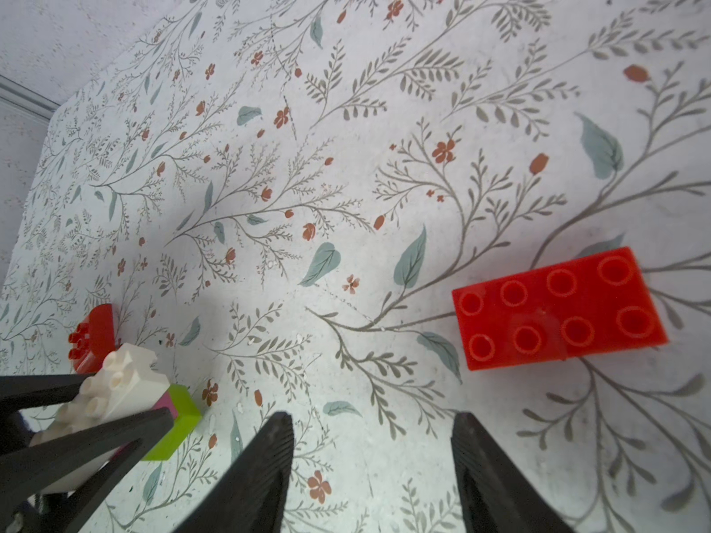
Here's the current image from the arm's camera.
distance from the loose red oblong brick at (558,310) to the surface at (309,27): 269 mm
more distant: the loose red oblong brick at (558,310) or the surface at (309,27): the surface at (309,27)
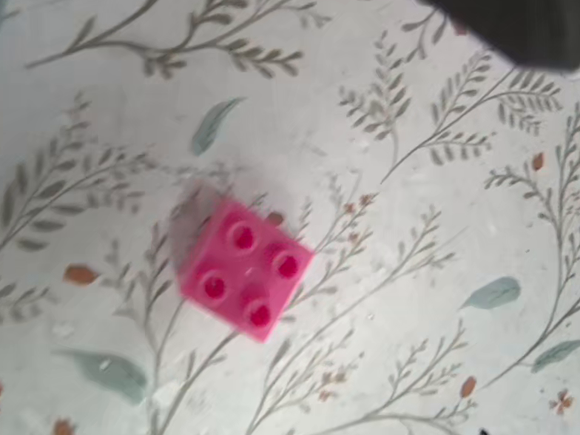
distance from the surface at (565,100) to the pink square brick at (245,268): 138 mm
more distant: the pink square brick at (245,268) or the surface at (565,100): the surface at (565,100)
